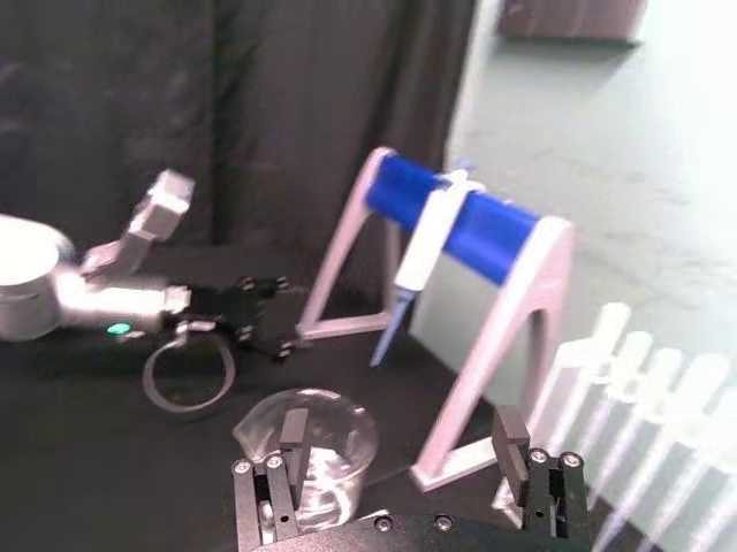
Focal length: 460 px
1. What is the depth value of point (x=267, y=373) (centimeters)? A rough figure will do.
56
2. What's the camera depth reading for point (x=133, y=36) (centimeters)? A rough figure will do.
68
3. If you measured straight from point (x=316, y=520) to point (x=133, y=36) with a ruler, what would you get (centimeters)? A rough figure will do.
72
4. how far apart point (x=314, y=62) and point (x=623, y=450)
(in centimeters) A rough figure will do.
78
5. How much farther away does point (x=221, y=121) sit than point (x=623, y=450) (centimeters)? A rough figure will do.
46
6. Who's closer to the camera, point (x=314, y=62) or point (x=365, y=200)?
point (x=365, y=200)
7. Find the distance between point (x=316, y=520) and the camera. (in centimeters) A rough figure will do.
30
